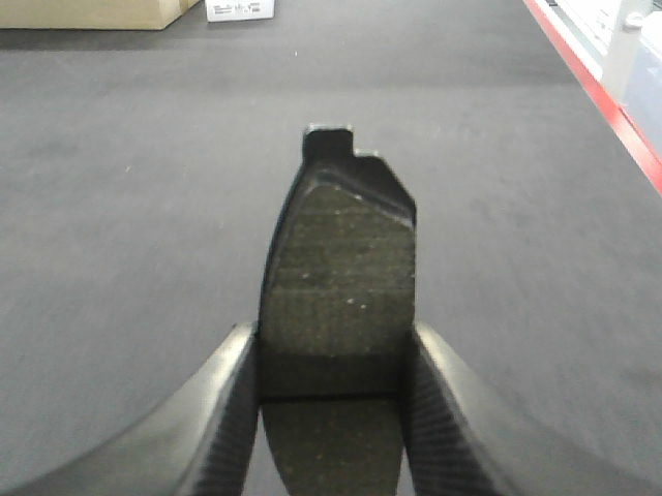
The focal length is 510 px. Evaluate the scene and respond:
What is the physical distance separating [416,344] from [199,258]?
40.2 cm

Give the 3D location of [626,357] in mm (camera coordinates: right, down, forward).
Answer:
(218, 94, 379)

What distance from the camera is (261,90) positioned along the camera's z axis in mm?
794

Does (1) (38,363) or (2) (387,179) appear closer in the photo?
(2) (387,179)

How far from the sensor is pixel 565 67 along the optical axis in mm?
807

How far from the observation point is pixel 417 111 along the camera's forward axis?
71.3 cm

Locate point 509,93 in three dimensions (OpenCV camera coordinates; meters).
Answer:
(0.259, -0.200, 0.743)

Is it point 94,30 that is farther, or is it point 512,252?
point 94,30

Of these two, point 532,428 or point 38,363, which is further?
point 38,363

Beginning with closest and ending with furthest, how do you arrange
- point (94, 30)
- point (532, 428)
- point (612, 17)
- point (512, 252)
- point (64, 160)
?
point (532, 428) → point (512, 252) → point (64, 160) → point (612, 17) → point (94, 30)

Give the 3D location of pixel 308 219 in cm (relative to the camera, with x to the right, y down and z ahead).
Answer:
(-0.5, -0.3, 11.7)

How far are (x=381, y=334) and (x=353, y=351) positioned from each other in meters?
0.022

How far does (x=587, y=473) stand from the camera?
6.8cm

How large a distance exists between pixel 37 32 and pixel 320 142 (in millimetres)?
1195

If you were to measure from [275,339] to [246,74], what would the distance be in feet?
2.591

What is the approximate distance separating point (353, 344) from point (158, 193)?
51.9cm

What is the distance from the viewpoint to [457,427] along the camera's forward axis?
0.080 metres

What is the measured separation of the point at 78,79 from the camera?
33.79 inches

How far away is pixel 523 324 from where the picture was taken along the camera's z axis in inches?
16.04

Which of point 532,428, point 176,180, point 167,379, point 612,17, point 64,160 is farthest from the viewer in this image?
point 612,17

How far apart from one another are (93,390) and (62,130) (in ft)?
1.522

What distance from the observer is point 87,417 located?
36.4 centimetres

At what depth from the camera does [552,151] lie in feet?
2.002
